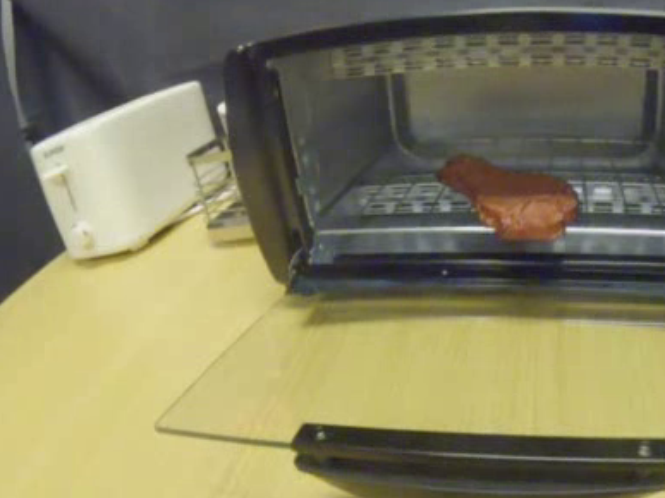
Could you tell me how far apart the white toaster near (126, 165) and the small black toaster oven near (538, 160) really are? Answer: 41.1 centimetres
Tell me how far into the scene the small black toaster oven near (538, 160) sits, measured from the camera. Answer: 46.8 centimetres
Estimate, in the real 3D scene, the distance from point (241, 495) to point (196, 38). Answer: 73.0 centimetres
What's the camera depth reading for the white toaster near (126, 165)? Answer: 55.4 centimetres
